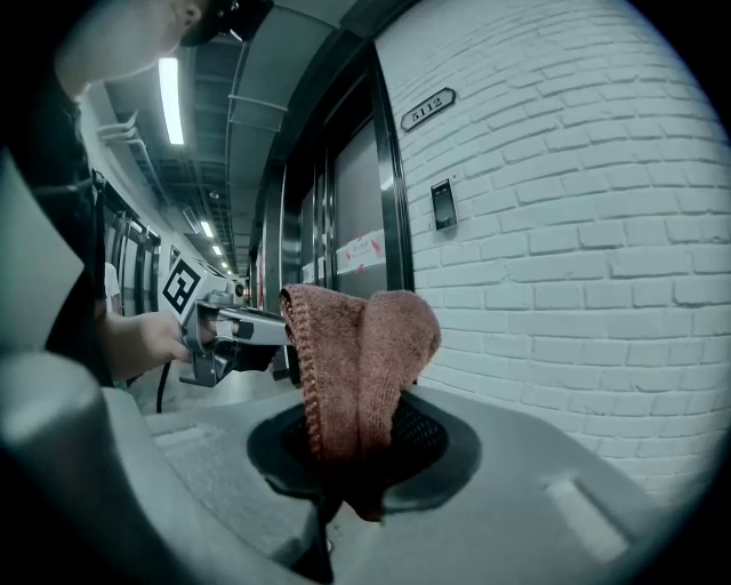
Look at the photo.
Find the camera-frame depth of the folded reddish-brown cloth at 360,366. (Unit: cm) From the look of it, the folded reddish-brown cloth at 360,366 is 8 cm from the camera.
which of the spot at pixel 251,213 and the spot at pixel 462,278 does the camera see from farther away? Of the spot at pixel 251,213 and the spot at pixel 462,278, the camera is farther from the spot at pixel 251,213.
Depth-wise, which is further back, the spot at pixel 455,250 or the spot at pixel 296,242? Of the spot at pixel 455,250 and the spot at pixel 296,242, the one with the larger depth is the spot at pixel 296,242.
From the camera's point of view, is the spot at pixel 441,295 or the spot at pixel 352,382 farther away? Of the spot at pixel 352,382 and the spot at pixel 441,295, the camera is farther from the spot at pixel 441,295.
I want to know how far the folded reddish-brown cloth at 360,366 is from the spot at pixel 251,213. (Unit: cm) Measured point to point, the folded reddish-brown cloth at 360,366 and the spot at pixel 251,213 are 504 cm apart.
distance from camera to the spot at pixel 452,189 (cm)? The distance between the lens and the spot at pixel 452,189 is 46 cm.
